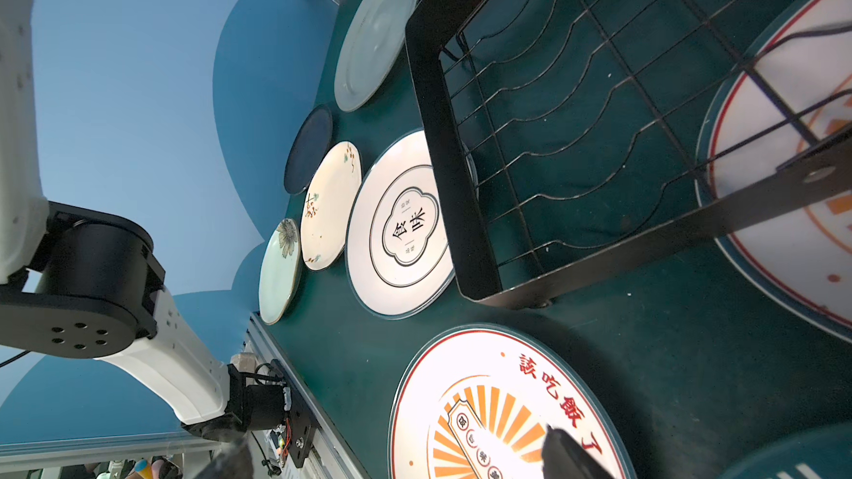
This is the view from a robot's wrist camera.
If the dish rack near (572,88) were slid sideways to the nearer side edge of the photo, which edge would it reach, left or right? right
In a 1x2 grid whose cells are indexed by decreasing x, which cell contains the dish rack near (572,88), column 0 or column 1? column 0
